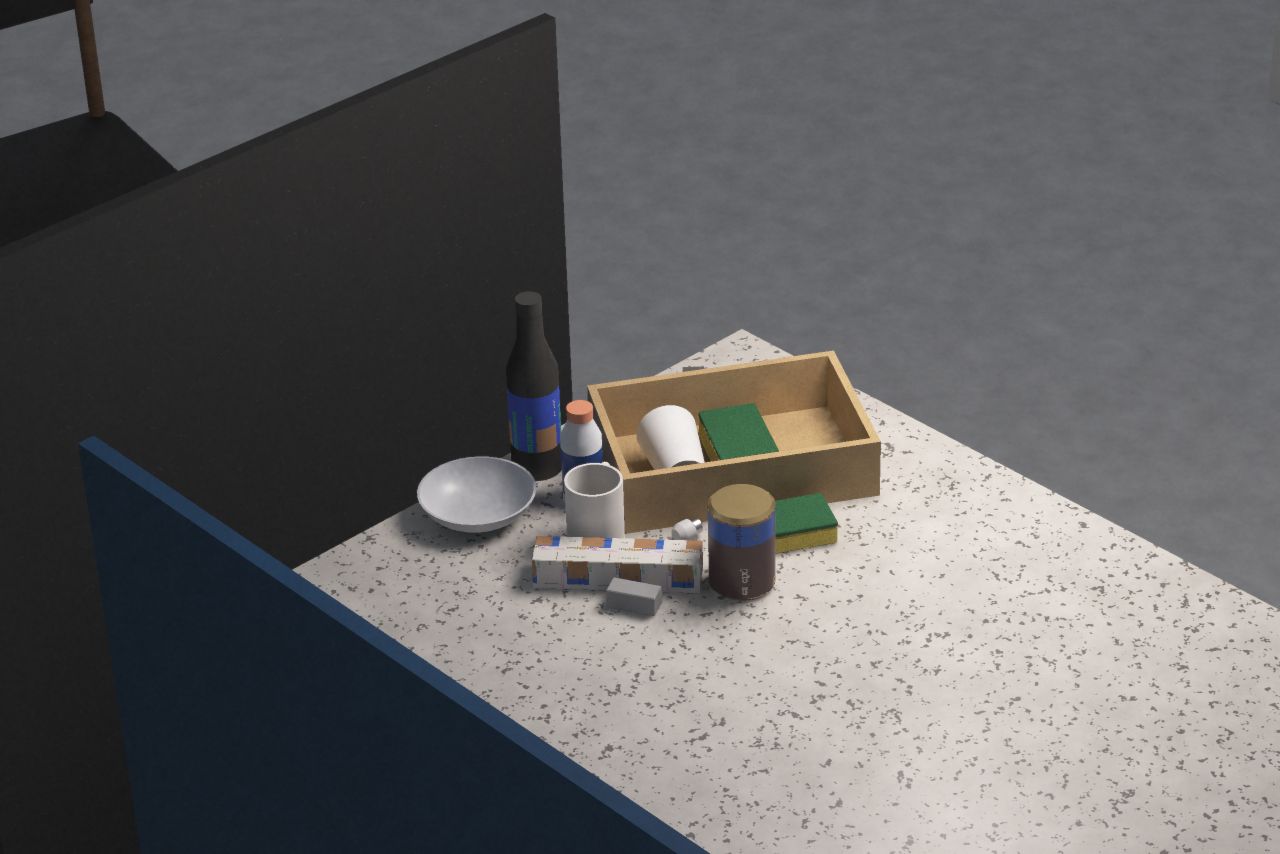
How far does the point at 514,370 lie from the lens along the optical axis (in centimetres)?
347.6

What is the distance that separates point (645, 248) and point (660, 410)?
229.3cm

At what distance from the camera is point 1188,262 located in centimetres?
571.0

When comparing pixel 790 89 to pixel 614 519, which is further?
pixel 790 89

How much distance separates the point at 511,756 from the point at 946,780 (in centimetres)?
55.9

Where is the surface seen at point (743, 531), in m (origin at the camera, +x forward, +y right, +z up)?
(3.290, 0.112, -0.113)

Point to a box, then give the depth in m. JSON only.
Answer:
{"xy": [616, 561], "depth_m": 3.346}

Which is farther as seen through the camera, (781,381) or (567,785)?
(781,381)

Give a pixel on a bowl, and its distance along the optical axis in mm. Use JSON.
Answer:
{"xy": [476, 493], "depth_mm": 3524}

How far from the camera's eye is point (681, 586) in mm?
3356

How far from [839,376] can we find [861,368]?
1860mm

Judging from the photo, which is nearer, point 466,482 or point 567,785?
point 567,785

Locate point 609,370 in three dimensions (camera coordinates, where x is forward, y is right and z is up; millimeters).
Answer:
(5449, -55, 101)

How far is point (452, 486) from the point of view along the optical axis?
352.2 centimetres

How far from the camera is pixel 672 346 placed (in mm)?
5510

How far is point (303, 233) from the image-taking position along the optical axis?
3.703 meters

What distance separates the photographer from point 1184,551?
495.2 centimetres

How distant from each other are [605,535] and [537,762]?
2.359 feet

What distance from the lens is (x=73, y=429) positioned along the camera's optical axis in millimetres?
3569
